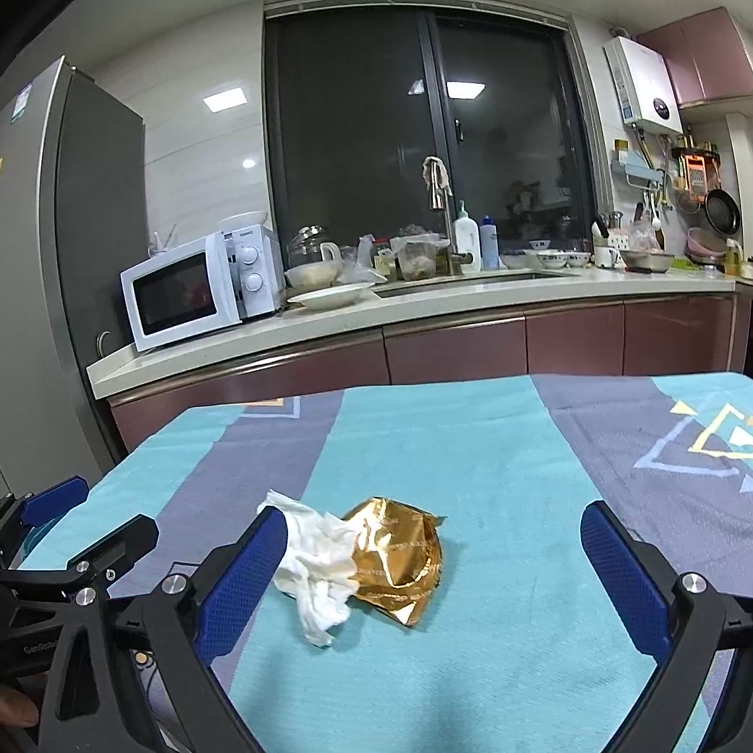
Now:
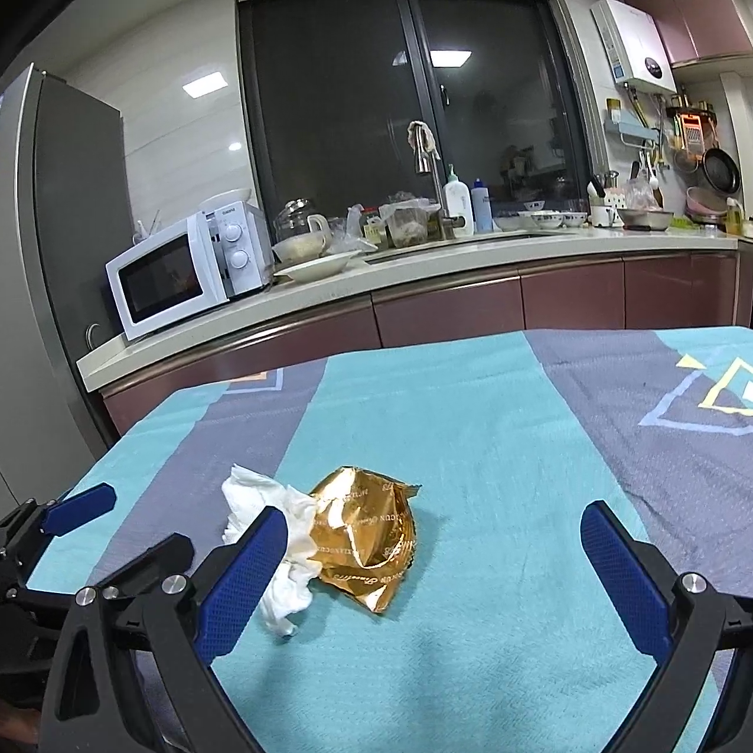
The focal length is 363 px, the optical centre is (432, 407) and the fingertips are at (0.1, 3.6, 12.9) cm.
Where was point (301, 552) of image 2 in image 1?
[340, 572]
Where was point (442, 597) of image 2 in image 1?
[463, 612]
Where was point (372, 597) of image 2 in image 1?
[403, 612]
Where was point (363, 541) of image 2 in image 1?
[393, 564]
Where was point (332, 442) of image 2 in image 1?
[354, 472]
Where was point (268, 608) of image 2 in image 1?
[309, 622]
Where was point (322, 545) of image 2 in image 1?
[359, 566]
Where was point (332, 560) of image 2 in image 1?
[364, 580]
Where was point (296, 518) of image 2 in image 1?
[334, 542]
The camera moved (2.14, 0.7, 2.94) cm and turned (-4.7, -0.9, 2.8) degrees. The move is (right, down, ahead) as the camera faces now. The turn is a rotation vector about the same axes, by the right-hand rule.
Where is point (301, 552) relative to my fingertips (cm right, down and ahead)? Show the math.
Same point in image 1: (340, 572)
Lens distortion: too large to triangulate
Estimated depth ≈ 16.9 cm
Right of the camera ≈ -6.8 cm
Down from the camera ≈ 7.5 cm
From the fingertips = (right, down, depth) - fingertips = (-6.8, 7.5, 16.9) - (0.1, 3.6, 12.9) = (-6.9, 3.9, 4.0) cm
Between the fingers? no
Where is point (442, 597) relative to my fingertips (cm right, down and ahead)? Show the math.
Same point in image 1: (463, 612)
Lens distortion: too large to triangulate
Estimated depth ≈ 16.0 cm
Right of the camera ≈ 0.5 cm
Down from the camera ≈ 9.3 cm
From the fingertips = (right, down, depth) - fingertips = (0.5, 9.3, 16.0) - (0.1, 3.6, 12.9) = (0.4, 5.7, 3.1) cm
Between the fingers? no
